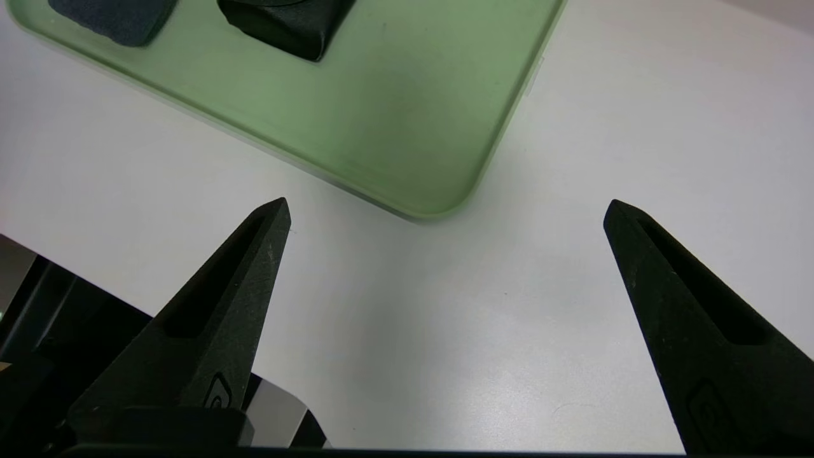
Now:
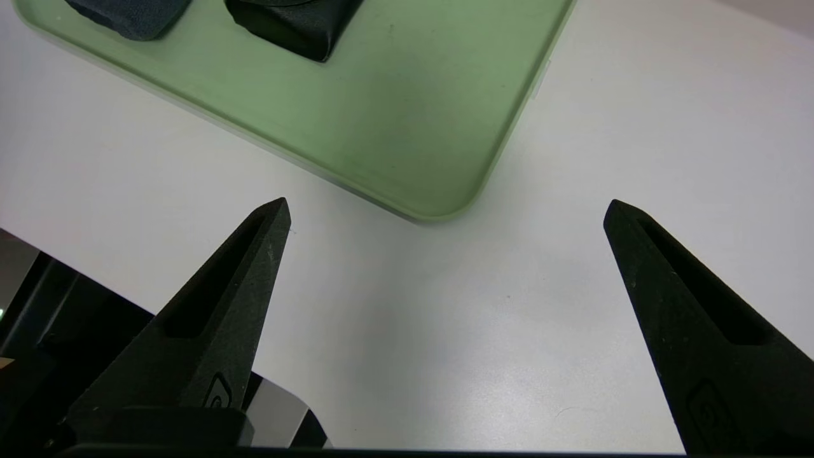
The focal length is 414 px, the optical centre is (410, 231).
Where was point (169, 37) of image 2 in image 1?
[157, 41]
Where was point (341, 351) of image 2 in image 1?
[339, 350]
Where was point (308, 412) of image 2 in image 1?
[307, 412]
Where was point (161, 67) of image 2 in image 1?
[156, 69]
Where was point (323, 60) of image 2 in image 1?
[316, 59]
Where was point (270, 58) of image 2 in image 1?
[264, 59]
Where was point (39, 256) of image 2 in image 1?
[37, 259]
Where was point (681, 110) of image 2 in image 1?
[676, 105]
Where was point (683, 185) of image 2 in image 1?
[679, 180]
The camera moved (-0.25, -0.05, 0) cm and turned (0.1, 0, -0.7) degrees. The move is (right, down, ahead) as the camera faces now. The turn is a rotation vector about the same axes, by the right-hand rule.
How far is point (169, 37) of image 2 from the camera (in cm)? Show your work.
In image 1: (157, 41)
Lens distortion: small
With the camera's turn undone = (157, 41) rotated by (-0.1, 0, 0.7) degrees = (160, 39)
Disparity in x = 160 - 169 = -9 px, too small to triangulate
Depth: about 30.4 cm
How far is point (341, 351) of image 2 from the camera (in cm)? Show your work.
In image 1: (339, 350)
Lens distortion: small
With the camera's turn undone = (339, 350) rotated by (-0.1, 0, 0.7) degrees = (338, 350)
Disparity in x = 338 - 341 = -3 px, too small to triangulate
Depth: about 27.7 cm
